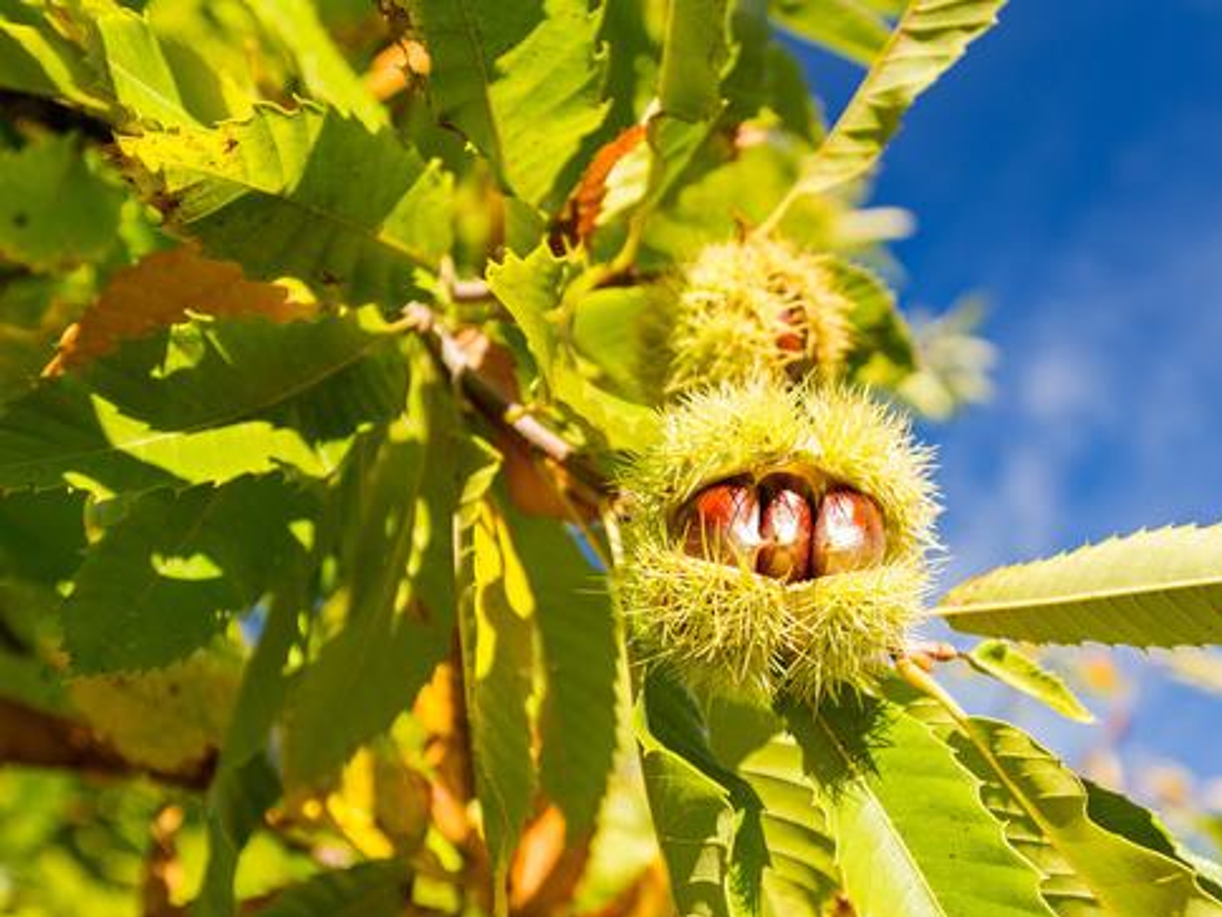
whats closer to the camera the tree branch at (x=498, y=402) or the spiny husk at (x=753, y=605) the spiny husk
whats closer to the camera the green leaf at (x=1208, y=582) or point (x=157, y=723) the green leaf at (x=1208, y=582)
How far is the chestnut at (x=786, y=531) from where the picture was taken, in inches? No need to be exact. 20 in
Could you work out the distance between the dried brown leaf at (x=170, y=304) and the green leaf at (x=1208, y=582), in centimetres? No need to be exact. 27 cm
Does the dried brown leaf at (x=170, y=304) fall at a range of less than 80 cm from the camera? yes
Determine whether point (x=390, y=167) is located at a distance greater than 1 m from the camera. no
